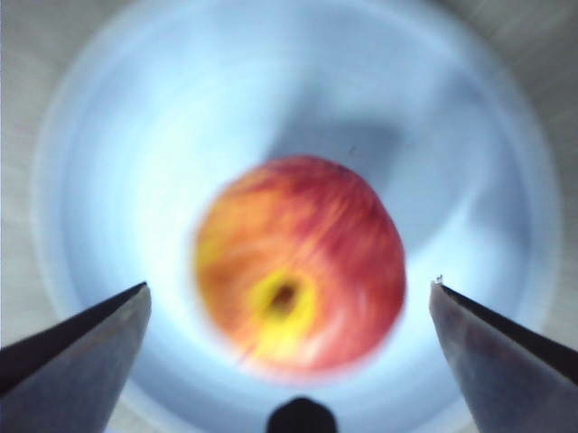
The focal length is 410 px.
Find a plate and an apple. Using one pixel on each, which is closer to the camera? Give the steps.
Plate: pixel (118, 180), depth ≈ 18.8 cm
Apple: pixel (302, 289), depth ≈ 11.6 cm
Comparison: 11.6 < 18.8
Closer: apple
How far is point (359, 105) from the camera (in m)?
0.161
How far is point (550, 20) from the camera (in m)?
0.142
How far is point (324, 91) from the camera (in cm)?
16.1
